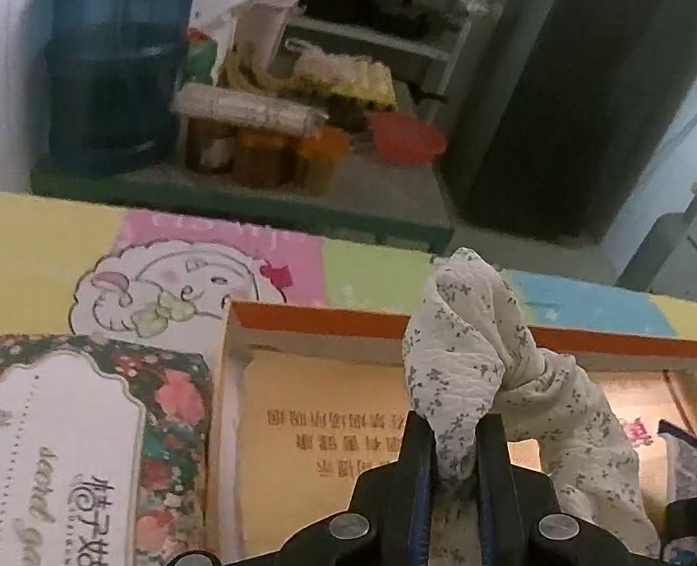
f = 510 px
**Question:** Let me know the depth of the floral white scrunchie at column 470, row 376.
**Answer:** 10.9 centimetres

**Question:** Give a pixel on an orange-rimmed box, and its distance along the optical axis in centimetres.
**Answer:** column 320, row 321, 21.6 centimetres

